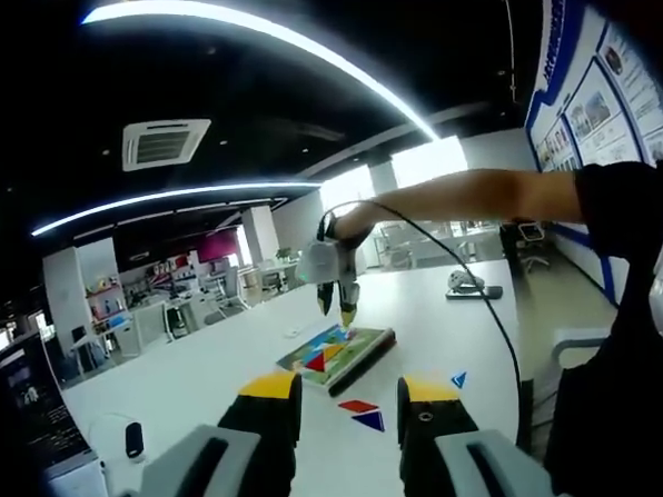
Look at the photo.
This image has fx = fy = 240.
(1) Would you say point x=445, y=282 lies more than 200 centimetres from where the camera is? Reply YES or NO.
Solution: NO
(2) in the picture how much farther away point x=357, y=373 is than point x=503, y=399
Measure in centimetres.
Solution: 17.7
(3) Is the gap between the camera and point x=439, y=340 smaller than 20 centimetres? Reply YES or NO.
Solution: NO
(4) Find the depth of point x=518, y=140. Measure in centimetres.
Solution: 263.5
